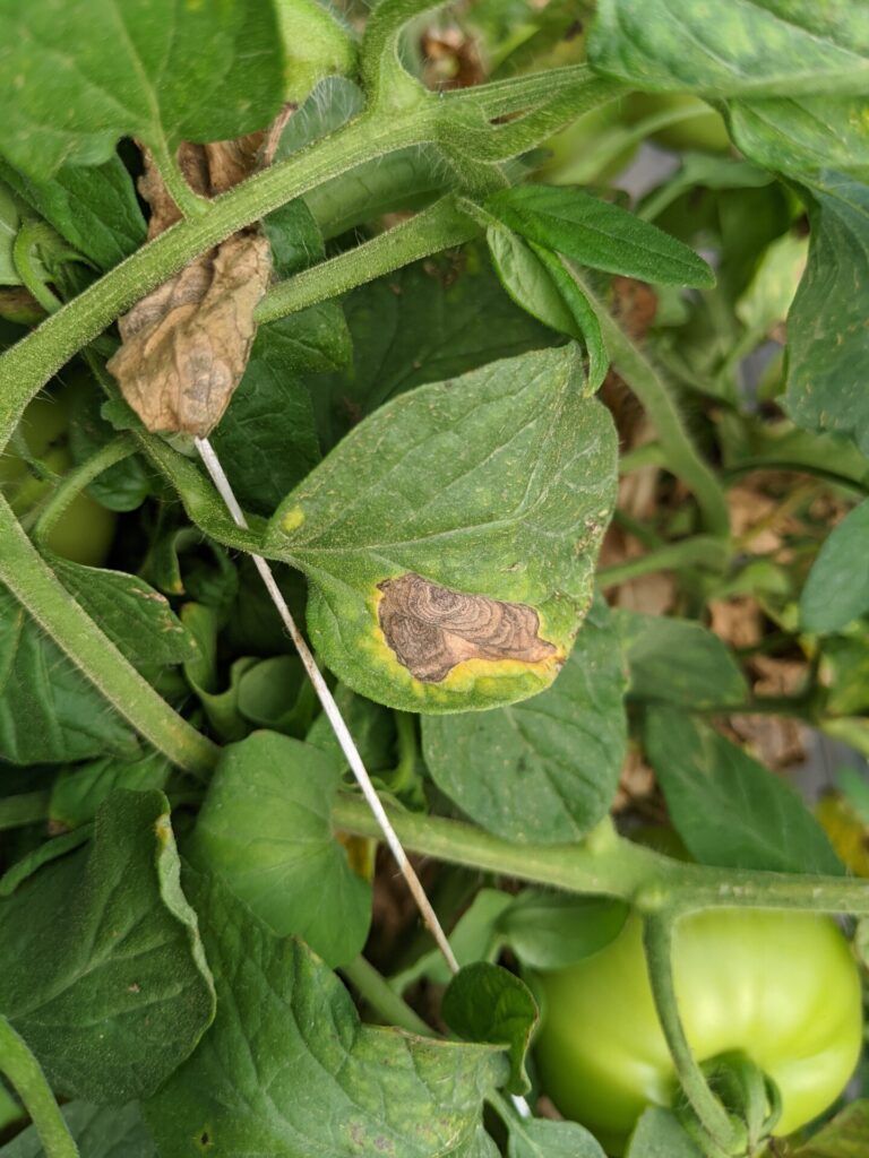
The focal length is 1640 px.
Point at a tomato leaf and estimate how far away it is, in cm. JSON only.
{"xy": [455, 535], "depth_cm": 32.1}
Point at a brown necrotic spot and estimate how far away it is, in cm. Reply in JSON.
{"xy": [454, 627], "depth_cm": 33.0}
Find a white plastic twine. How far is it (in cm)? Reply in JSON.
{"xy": [330, 707], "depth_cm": 36.8}
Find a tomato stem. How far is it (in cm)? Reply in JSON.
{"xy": [661, 417], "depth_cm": 42.9}
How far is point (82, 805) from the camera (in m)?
0.375
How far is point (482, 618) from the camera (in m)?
0.331
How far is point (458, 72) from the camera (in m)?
0.476
